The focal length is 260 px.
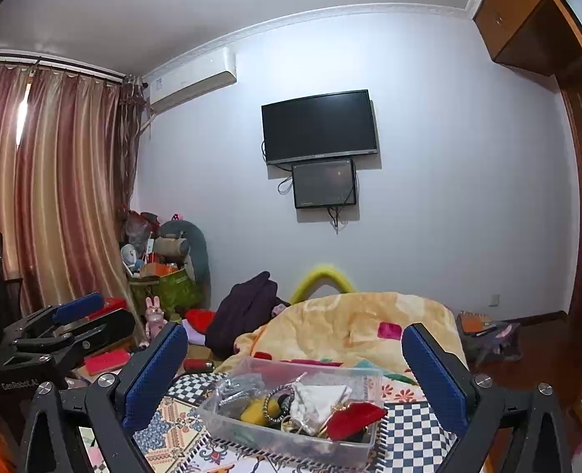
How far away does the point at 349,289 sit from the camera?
1.682 metres

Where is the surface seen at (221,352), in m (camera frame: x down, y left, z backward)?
(0.482, 0.293, -0.976)

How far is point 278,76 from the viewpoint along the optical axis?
1.638 m

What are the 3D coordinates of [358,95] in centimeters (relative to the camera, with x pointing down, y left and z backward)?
(-91.5, -42.7, -144.4)

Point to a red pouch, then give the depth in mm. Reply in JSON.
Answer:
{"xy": [354, 418], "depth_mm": 262}

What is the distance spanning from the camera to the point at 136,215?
75.14 inches

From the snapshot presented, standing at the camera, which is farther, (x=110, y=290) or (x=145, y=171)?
(x=145, y=171)

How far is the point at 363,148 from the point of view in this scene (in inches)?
58.73

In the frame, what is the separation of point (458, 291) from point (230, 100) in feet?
7.146

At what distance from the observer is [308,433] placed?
0.268 metres

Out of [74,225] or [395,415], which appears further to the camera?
[74,225]

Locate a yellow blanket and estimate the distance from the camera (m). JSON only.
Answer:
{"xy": [342, 320], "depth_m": 0.889}

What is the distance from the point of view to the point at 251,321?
995mm

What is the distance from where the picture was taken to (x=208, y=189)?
191.2 centimetres

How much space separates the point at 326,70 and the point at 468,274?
172.9 centimetres

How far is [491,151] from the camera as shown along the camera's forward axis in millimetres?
1287

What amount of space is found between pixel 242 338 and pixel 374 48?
1.967m

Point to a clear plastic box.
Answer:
[217,420]

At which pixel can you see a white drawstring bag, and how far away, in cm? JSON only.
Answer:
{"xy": [319, 399], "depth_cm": 32.4}

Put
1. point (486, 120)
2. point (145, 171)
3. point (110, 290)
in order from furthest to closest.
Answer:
point (145, 171) → point (110, 290) → point (486, 120)

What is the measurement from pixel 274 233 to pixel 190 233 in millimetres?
661
